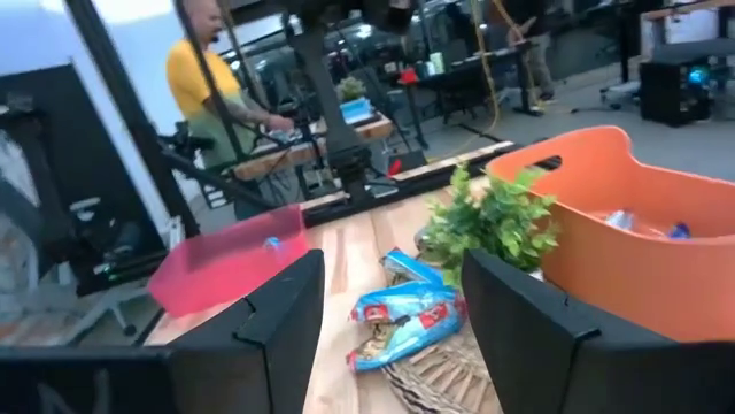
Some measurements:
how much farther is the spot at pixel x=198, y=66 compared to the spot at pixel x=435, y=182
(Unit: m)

1.02

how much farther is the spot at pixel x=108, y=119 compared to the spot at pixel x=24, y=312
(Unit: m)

0.93

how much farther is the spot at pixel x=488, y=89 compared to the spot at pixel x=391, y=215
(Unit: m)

3.91

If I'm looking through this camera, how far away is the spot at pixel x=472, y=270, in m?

0.10

